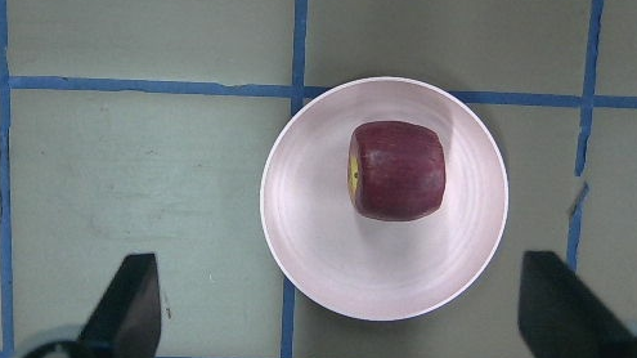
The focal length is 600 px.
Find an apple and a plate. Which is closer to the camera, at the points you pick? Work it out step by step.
Apple: pixel (396, 177), depth ~ 41.4 cm
Plate: pixel (371, 269), depth ~ 50.0 cm
Depths: 41.4 < 50.0
Answer: apple
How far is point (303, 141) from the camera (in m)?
0.481
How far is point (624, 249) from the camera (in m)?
0.506
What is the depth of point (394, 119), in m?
0.484
